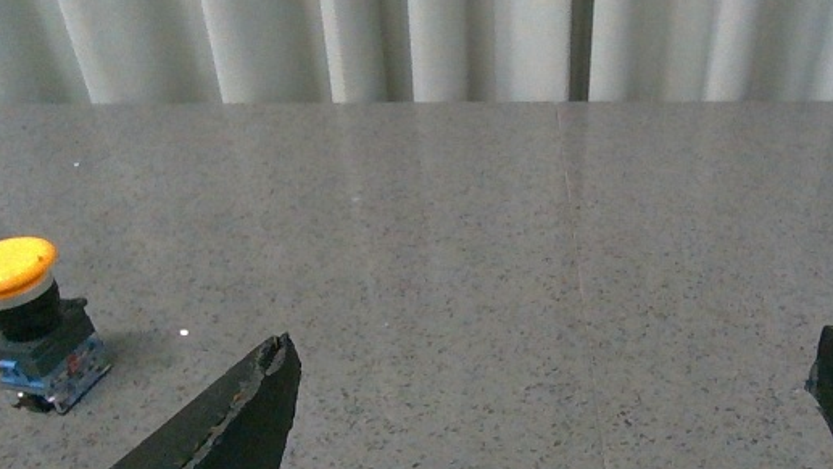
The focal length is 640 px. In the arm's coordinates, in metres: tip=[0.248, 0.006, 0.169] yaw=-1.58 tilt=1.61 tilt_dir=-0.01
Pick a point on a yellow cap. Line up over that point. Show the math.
Yellow cap: at (7, 268)
Spot straight below the gripper: below the image
Gap right in the image ≈ -0.205 m
Gap up in the image ≈ 0.137 m
Image right, in the arm's axes = (cos(yaw), sin(yaw)) = (cos(-1.58), sin(-1.58)) = (-0.009, -1.000)
Image up, in the arm's axes = (-sin(yaw), cos(yaw)) = (1.000, -0.009)
Move = gap right * image right + gap up * image up = -0.205 * (-0.009, -1.000) + 0.137 * (1.000, -0.009) = (0.139, 0.204) m
Target = tip + move = (0.248, 0.006) + (0.139, 0.204) = (0.387, 0.210) m
Length of the move = sqrt(0.139^2 + 0.204^2) = 0.247 m
Lined up before moving (within 0.02 m)? 0.247 >= 0.02, so no
